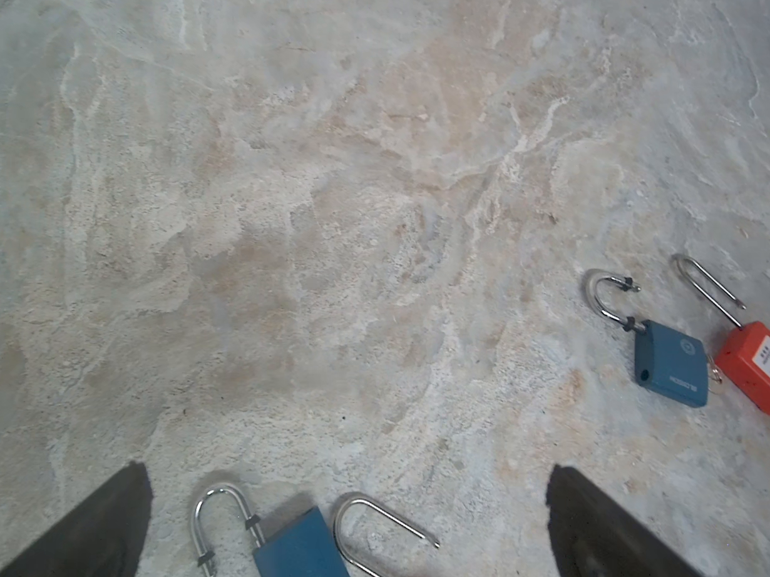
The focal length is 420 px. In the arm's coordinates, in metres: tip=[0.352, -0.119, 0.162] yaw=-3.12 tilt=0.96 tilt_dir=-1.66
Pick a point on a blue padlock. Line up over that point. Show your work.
Blue padlock: at (298, 557)
Going straight down, the gripper lands at: (297, 488)
Error right in the image ≈ 0.002 m
Error up in the image ≈ -0.028 m
Image right, in the arm's axes = (cos(yaw), sin(yaw)) = (cos(-3.12), sin(-3.12)) = (-1.000, -0.022)
Image up, in the arm's axes = (-sin(yaw), cos(yaw)) = (0.022, -1.000)
Move = error right × image right + error up × image up = 0.002 × (-1.000, -0.022) + (-0.028) × (0.022, -1.000) = (-0.003, 0.028) m
Goal = tip + move = (0.352, -0.119) + (-0.003, 0.028) = (0.349, -0.091) m
Length of the move = √((-0.003)² + 0.028²) = 0.028 m
Lined up to begin with (within 0.02 m)? 0.028 ≥ 0.02, so no
